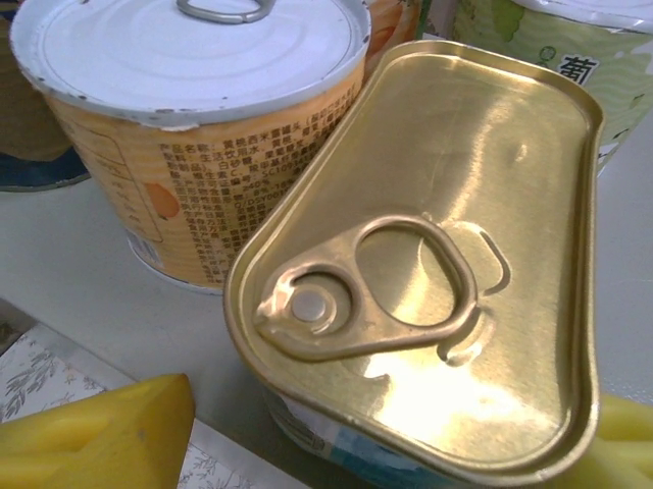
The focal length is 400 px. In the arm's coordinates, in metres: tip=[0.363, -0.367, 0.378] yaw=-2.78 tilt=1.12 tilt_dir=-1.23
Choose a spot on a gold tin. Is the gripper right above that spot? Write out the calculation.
Gold tin: at (429, 275)
Going straight down, the gripper lands at: (337, 390)
Offset right in the picture ≈ 0.013 m
Offset up in the picture ≈ 0.006 m
Picture right, in the arm's axes = (cos(yaw), sin(yaw)) = (cos(-2.78), sin(-2.78)) = (-0.935, -0.354)
Picture up, in the arm's axes = (-sin(yaw), cos(yaw)) = (0.354, -0.935)
Move = offset right × picture right + offset up × picture up = 0.013 × (-0.935, -0.354) + 0.006 × (0.354, -0.935) = (-0.010, -0.010) m
New position = tip + move = (0.363, -0.367) + (-0.010, -0.010) = (0.353, -0.377) m
Length of the move = √((-0.010)² + (-0.010)²) = 0.014 m
Lined up (within 0.02 m)? 0.014 < 0.02, so yes
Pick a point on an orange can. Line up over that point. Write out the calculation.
Orange can: at (194, 132)
Going straight down, the gripper lands at: (337, 390)
Offset right in the picture ≈ -0.027 m
Offset up in the picture ≈ 0.027 m
Picture right, in the arm's axes = (cos(yaw), sin(yaw)) = (cos(-2.78), sin(-2.78)) = (-0.935, -0.354)
Picture up, in the arm's axes = (-sin(yaw), cos(yaw)) = (0.354, -0.935)
Move = offset right × picture right + offset up × picture up = -0.027 × (-0.935, -0.354) + 0.027 × (0.354, -0.935) = (0.035, -0.016) m
New position = tip + move = (0.363, -0.367) + (0.035, -0.016) = (0.398, -0.383) m
Length of the move = √(0.035² + (-0.016)²) = 0.038 m
Lined up to begin with (within 0.02 m)? 0.038 ≥ 0.02, so no
